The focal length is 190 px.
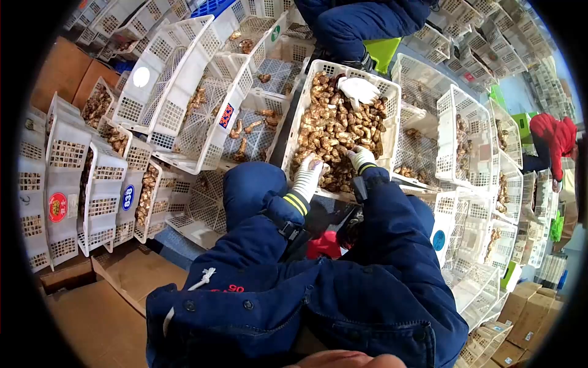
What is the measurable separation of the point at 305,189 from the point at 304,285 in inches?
10.29

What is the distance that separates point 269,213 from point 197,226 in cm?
64.1

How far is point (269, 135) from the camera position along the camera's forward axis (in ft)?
2.932

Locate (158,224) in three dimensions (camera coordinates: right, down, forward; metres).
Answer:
(-0.702, 0.206, 0.680)

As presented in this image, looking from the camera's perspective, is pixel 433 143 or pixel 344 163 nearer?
pixel 344 163

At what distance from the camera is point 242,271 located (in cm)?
26.0

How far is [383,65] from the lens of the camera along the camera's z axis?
88.2cm

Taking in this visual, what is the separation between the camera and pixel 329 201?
0.905m

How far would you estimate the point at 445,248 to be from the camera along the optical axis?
22.42 inches

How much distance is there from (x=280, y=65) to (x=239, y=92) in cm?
43.9

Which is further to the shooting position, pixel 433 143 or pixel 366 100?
pixel 433 143

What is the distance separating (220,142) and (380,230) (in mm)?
623

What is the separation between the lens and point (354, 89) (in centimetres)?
61.3

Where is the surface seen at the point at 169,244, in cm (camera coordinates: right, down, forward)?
(-81.9, 37.9, 87.6)

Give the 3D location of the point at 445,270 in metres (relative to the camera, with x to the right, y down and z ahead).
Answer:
(0.787, 0.491, 0.731)

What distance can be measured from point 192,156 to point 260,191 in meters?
0.495

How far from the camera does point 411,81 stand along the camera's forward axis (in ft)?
3.037

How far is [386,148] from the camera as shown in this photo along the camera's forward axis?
24.83 inches

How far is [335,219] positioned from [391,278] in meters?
0.683

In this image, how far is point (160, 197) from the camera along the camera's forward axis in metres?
0.635
